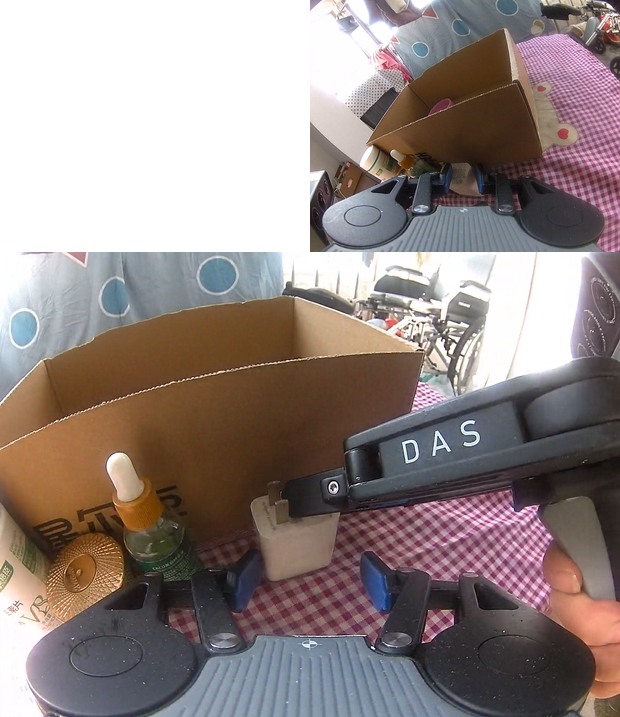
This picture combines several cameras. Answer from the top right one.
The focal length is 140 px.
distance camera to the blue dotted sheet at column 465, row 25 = 1.140 m
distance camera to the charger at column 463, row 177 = 0.135 m
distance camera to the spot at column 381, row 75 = 1.091 m
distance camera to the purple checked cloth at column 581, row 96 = 0.163 m
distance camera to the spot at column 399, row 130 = 0.170 m
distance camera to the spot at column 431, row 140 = 0.171 m
